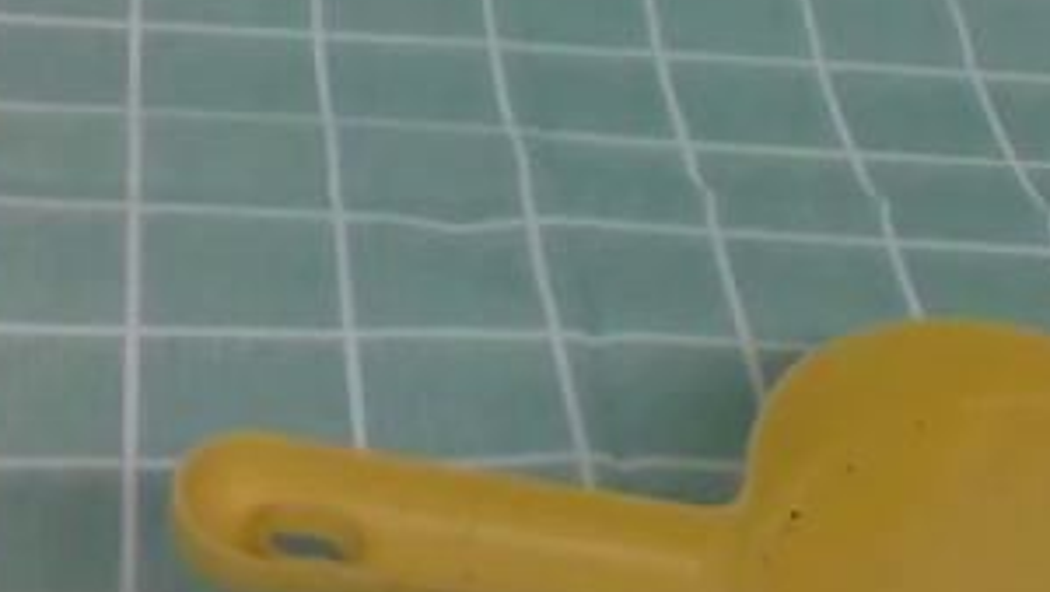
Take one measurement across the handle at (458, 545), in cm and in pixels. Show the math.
Actual size ~ 10.5 cm
Edge pixels: (172, 501), (722, 586)
Apparent size = sqrt((722 - 172)**2 + (586 - 501)**2) = 557 px
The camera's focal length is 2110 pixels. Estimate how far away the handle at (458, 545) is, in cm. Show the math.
Distance = focal length * actual size / apparent size = 2110 * 10.5 / 557 = 39.8 cm
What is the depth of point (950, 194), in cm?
60.7
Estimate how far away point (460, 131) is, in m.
0.587
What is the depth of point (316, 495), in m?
0.377
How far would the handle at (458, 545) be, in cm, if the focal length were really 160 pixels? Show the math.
Distance = focal length * actual size / apparent size = 160 * 10.5 / 557 = 3.0 cm
